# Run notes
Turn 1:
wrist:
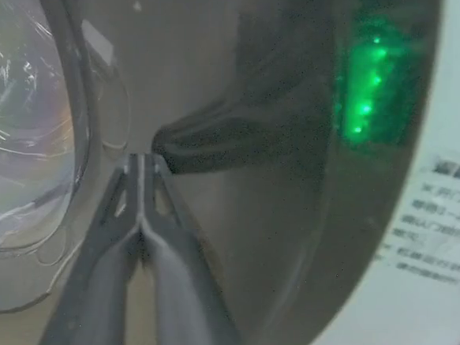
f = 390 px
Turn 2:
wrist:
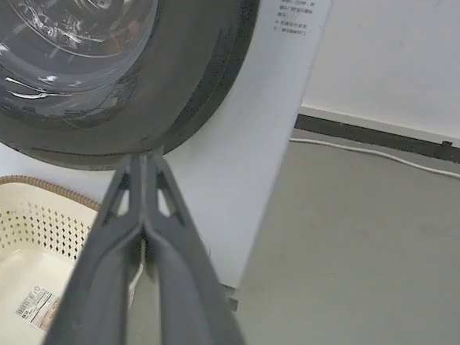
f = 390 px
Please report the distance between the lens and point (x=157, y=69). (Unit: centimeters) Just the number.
39.1
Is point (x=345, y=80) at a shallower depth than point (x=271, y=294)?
no
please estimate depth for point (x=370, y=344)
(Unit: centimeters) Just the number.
67.0
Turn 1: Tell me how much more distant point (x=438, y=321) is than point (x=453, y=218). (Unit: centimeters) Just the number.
3.1
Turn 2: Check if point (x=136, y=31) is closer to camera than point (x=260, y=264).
yes
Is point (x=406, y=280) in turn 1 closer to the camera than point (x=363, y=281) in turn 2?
yes
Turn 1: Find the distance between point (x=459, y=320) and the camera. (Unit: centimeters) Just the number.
16.2
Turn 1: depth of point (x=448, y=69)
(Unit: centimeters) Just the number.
10.7
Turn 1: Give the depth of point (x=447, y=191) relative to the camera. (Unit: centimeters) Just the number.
12.9
